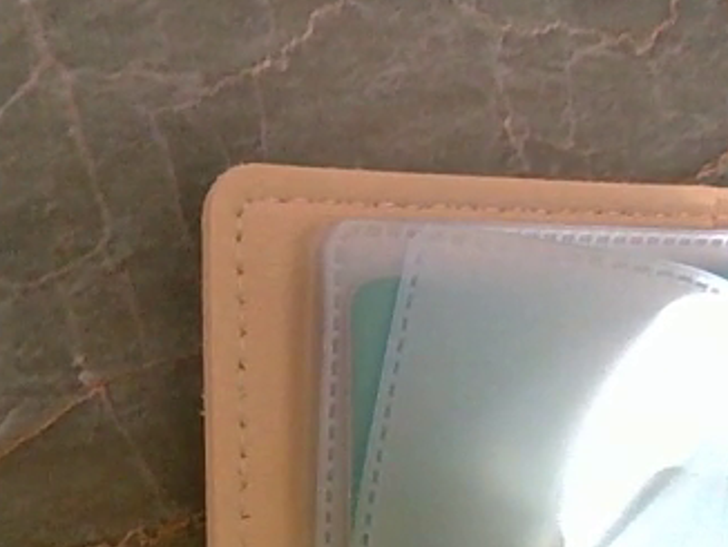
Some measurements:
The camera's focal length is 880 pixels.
So how far away from us is the spot at (461, 528) in this picture? I need it in centimetres. Answer in a sentence.
=> I'd say 8.9 centimeters.
What's the z-distance of the spot at (510, 193) from the camera? I need it in centimetres. Tell me briefly.
=> Looks like 9.7 centimeters.
Could you estimate how far the spot at (675, 132) is from the camera? I need it in centimetres. Answer in a sentence.
=> Its depth is about 10.3 centimeters.
What distance separates the spot at (298, 193) from the camera? I need it in centimetres. Answer in a sentence.
=> I'd estimate 9.1 centimeters.
the depth at the spot at (449, 436)? I need it in centimetres. Tell me briefly.
=> Somewhere near 8.8 centimeters.
depth from camera for the spot at (695, 231)
I need it in centimetres. Answer in a sentence.
=> The spot at (695, 231) sits about 10.2 centimeters away.
For this image, determine the depth of the spot at (505, 219). I need it in centimetres. Tell me briefly.
=> Looks like 9.7 centimeters.
Roughly how far is the spot at (461, 528) from the spot at (449, 436) in the actual scene? I need it in centimetres. Tell me briefly.
=> ~1.0 centimeters
